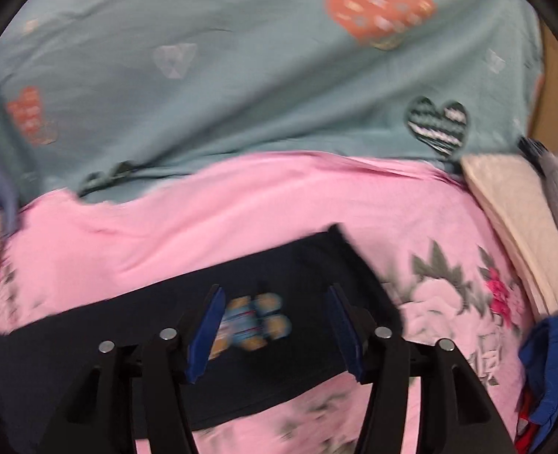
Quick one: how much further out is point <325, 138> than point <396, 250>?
0.088 metres.
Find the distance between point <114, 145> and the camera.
0.281 metres.
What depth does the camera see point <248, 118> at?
0.281 metres.
